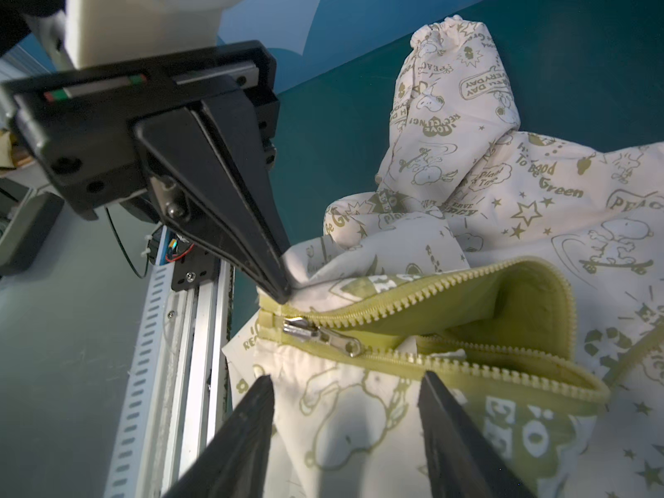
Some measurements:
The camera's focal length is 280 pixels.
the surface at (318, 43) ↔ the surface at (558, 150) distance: 46.4 centimetres
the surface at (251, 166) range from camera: 10.7 centimetres
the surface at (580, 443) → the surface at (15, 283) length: 80.4 centimetres
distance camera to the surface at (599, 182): 24.2 centimetres
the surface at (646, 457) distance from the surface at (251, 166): 30.2 centimetres
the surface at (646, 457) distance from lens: 19.1 centimetres
